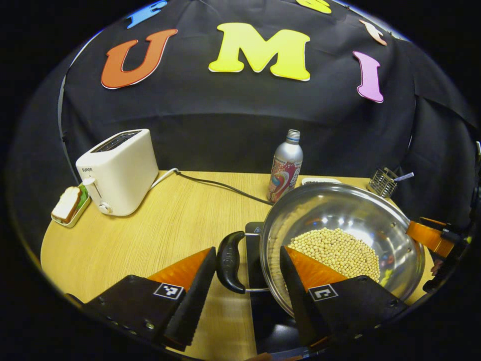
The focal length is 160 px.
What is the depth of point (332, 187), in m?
0.223
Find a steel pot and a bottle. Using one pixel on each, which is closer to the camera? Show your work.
Steel pot: at (335, 208), depth ≈ 22.7 cm
Bottle: at (284, 170), depth ≈ 31.6 cm
Comparison: 22.7 < 31.6
Closer: steel pot
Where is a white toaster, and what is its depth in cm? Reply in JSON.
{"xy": [116, 170], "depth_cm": 22.5}
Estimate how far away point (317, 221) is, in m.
0.222
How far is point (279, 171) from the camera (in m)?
0.321
